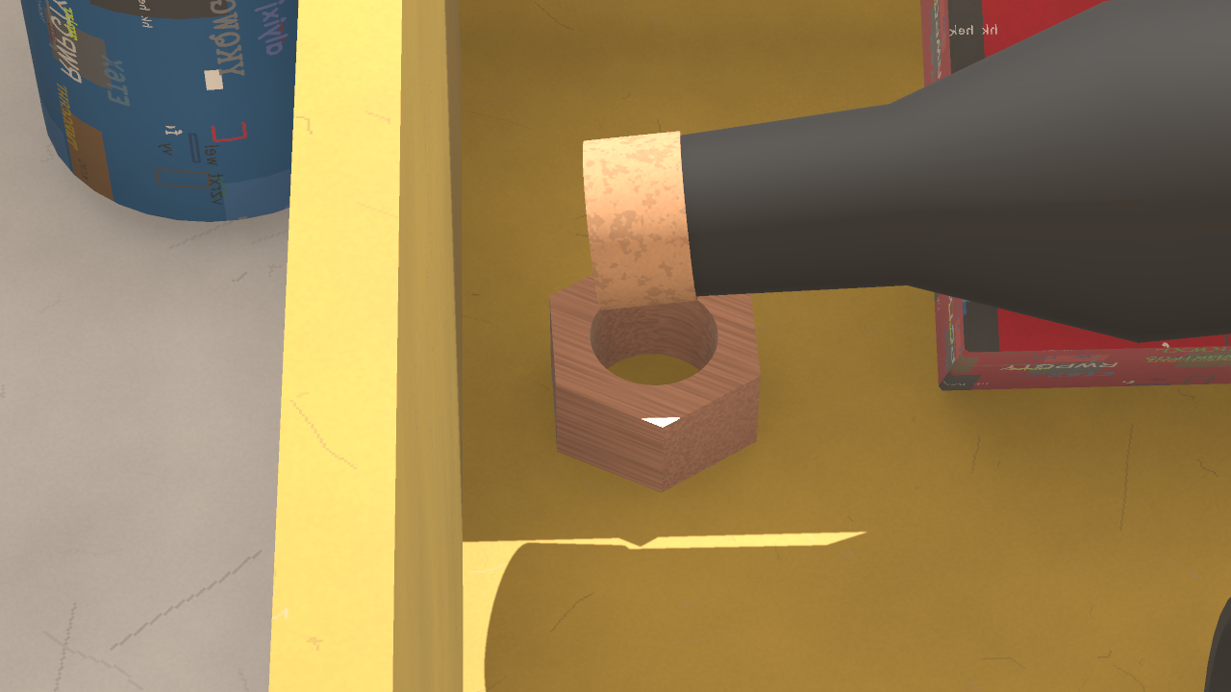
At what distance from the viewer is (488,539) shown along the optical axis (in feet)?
1.948

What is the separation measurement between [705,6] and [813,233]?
140 mm

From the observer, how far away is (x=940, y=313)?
611mm

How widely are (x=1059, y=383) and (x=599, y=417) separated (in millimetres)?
91

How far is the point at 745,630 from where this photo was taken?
0.581 metres

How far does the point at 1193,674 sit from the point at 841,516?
72 mm

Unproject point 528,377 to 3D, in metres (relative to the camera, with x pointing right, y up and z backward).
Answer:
(-0.017, -0.006, -0.619)

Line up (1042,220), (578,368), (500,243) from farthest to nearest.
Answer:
1. (500,243)
2. (578,368)
3. (1042,220)

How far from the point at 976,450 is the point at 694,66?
4.55 inches

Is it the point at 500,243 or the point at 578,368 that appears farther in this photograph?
the point at 500,243

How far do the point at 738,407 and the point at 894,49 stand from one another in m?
0.116

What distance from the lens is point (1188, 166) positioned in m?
0.522

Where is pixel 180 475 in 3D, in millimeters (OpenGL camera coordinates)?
(-84, -25, -610)

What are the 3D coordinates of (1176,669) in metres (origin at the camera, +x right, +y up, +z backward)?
(0.102, -0.059, -0.576)

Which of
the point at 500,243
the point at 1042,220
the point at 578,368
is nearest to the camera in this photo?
the point at 1042,220

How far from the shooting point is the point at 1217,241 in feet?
1.723

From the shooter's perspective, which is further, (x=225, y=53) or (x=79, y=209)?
(x=79, y=209)

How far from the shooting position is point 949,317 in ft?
1.959

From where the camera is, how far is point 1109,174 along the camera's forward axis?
524mm

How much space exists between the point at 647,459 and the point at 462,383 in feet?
0.147

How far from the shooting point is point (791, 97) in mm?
667

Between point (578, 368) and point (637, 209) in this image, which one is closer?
point (637, 209)

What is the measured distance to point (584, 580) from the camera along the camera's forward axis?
588 millimetres
